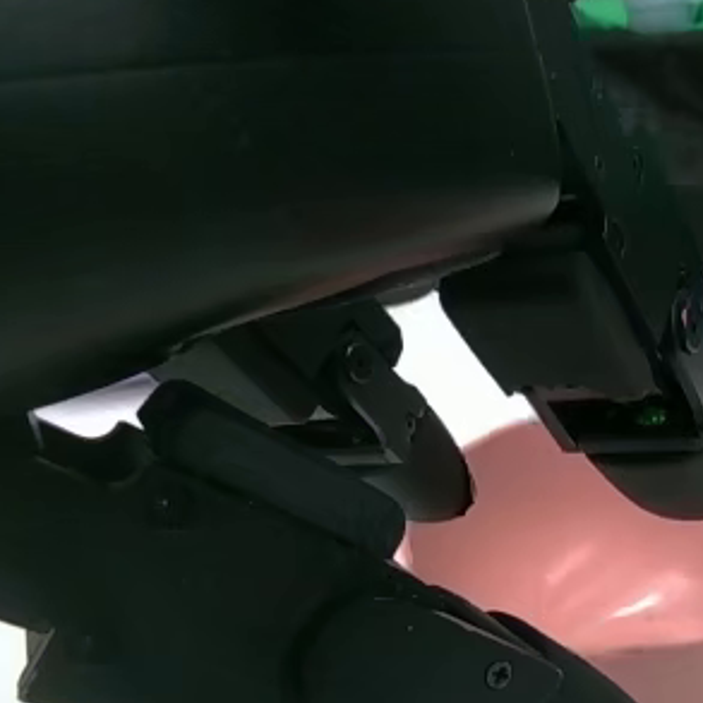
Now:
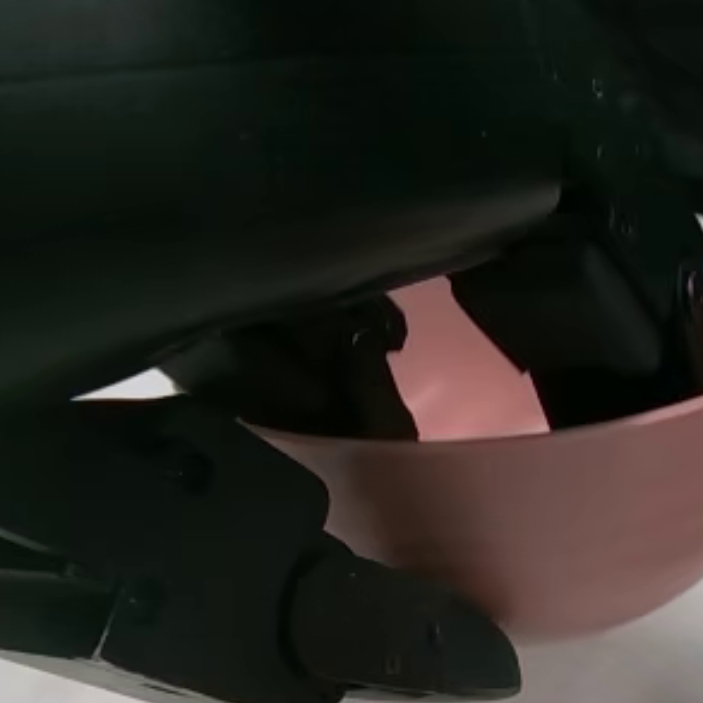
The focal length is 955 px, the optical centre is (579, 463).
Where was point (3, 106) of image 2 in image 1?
on the gripper
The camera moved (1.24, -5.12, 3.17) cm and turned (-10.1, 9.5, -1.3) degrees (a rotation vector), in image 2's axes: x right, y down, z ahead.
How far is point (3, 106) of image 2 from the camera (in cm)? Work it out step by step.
Match in image 1: it moves with the camera, so can't triangulate
Depth ≈ 5.4 cm
